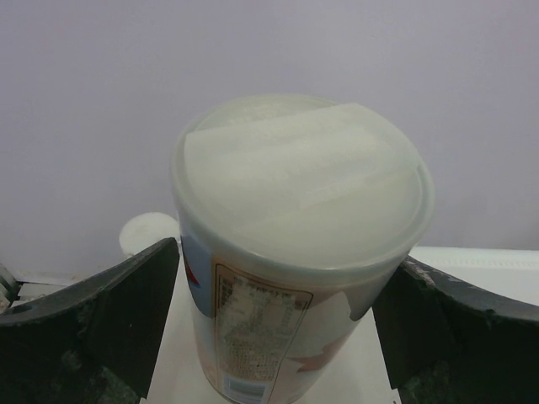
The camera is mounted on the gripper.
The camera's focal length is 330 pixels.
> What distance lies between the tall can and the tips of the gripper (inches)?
approx 2.8 inches
